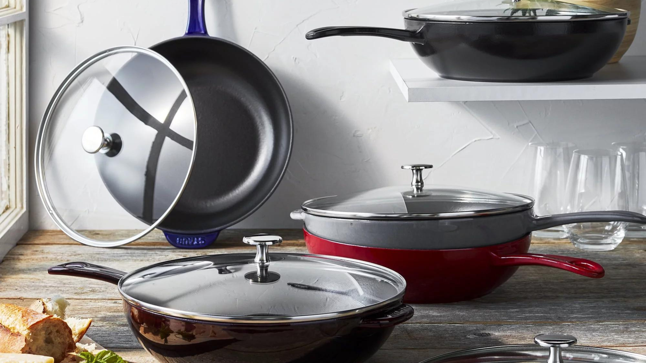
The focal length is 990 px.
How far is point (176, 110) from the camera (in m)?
1.260
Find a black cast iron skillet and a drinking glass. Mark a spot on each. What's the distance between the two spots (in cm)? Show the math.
Black cast iron skillet: at (504, 47), depth ≈ 109.2 cm
Drinking glass: at (596, 195), depth ≈ 136.0 cm
Gap in the image plane ≈ 24.2 cm
Depth gap = 136.0 - 109.2 = 26.8 cm
Total distance = √(gap in the image plane² + depth gap²) = √(24.2² + 26.8²) = 36.1 cm
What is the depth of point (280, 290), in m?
0.910
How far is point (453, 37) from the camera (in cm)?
110.7
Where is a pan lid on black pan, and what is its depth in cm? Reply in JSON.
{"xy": [263, 286], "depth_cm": 91.6}
